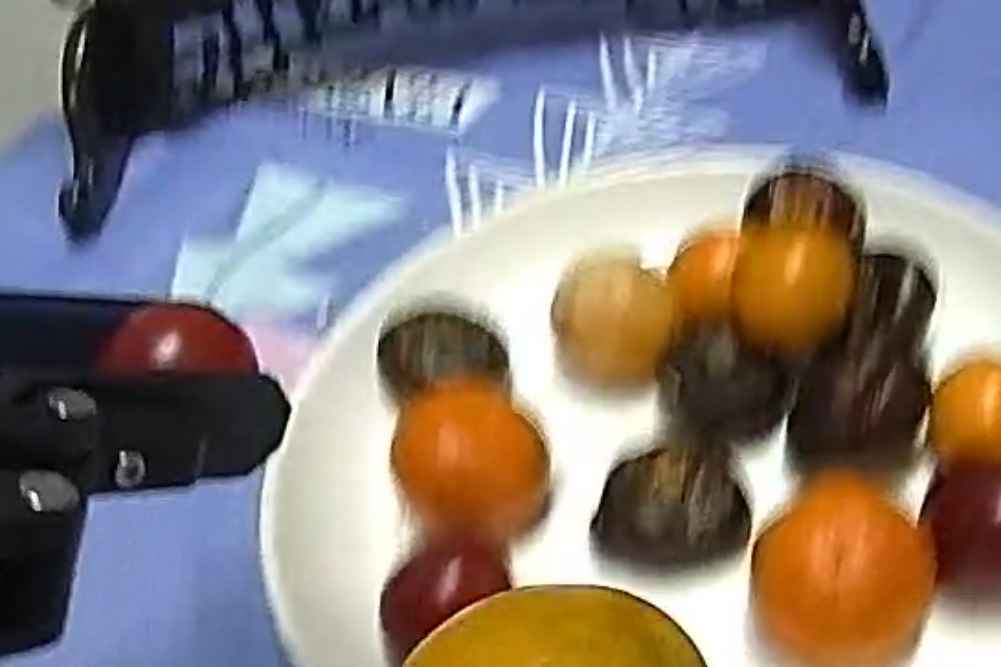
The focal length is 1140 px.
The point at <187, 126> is 0 mm above the table.
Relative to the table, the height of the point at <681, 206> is 23 mm.
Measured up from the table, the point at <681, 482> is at 28 mm.
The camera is 263 mm above the table.
